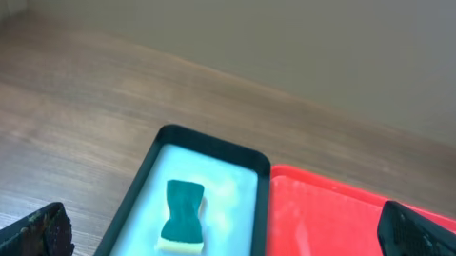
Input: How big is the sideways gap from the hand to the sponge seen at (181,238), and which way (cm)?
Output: Best guess: 5.3 cm left.
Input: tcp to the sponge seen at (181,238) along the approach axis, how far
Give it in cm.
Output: I'd say 19.6 cm.
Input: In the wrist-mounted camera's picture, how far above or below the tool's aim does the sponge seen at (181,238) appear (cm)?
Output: Approximately 23.3 cm down.
